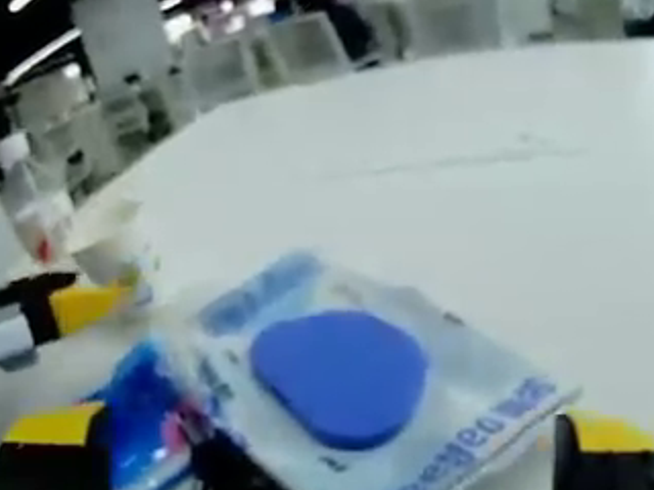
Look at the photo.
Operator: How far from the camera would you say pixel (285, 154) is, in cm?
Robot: 58.5
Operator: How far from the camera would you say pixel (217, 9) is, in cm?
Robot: 308.4
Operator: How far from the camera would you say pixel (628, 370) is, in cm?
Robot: 17.4
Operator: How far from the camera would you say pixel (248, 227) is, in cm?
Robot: 42.4
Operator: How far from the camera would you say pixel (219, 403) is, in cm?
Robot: 20.4
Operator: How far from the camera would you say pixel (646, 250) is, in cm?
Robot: 23.6
